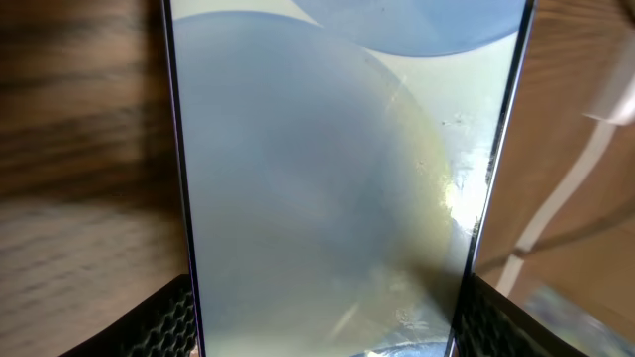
The surface at (358, 95) is at a depth of 2.9 inches.
The surface at (370, 129) is at a depth of 3.0 inches.
The surface at (415, 53) is at a depth of 2.8 inches.
The surface at (245, 222) is at a depth of 3.2 inches.
The surface at (14, 206) is at a depth of 3.1 inches.
